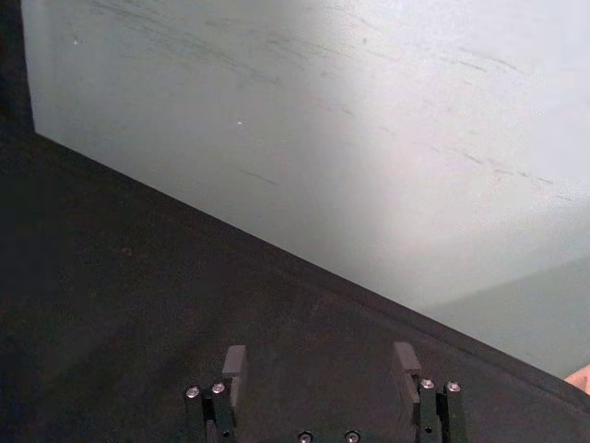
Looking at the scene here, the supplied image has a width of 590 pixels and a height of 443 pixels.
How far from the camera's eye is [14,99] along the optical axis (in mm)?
741

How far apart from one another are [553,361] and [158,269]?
0.74 metres

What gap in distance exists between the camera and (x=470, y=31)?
534 mm

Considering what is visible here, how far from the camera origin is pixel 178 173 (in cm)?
79.1

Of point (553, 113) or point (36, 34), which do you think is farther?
point (36, 34)

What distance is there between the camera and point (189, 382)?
0.817 ft

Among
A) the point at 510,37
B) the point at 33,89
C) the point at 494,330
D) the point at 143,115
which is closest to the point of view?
the point at 510,37

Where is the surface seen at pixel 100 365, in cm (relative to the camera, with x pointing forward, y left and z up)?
(23.9, 12.8, -9.6)

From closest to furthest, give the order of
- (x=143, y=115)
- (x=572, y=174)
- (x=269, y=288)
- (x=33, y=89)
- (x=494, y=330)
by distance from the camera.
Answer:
(x=269, y=288) → (x=572, y=174) → (x=494, y=330) → (x=143, y=115) → (x=33, y=89)

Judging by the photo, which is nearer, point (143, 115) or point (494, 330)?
point (494, 330)

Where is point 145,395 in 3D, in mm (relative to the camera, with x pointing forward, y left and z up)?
(231, 95, -111)

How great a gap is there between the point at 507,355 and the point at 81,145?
92.5 cm

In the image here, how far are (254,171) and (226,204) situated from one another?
0.348 ft

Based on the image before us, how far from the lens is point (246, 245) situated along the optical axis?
407 mm

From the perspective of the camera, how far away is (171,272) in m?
0.34

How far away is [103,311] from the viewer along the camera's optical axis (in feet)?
0.91

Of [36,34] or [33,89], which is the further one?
[33,89]

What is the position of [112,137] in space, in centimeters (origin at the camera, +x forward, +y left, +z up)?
(81.3, 41.0, 18.9)

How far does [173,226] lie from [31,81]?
0.73m

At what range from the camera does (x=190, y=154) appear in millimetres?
763

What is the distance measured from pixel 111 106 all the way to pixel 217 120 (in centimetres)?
26.0

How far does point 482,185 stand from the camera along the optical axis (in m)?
0.61

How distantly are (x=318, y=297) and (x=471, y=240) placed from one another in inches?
16.00
